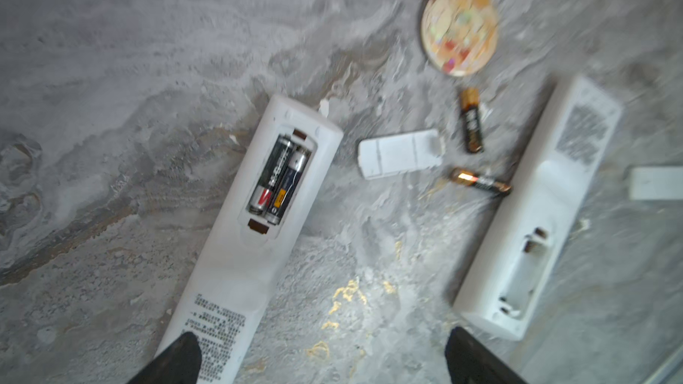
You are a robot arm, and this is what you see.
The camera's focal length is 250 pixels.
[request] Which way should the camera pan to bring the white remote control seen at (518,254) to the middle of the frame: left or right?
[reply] right
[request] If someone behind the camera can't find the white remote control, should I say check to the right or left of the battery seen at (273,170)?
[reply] right
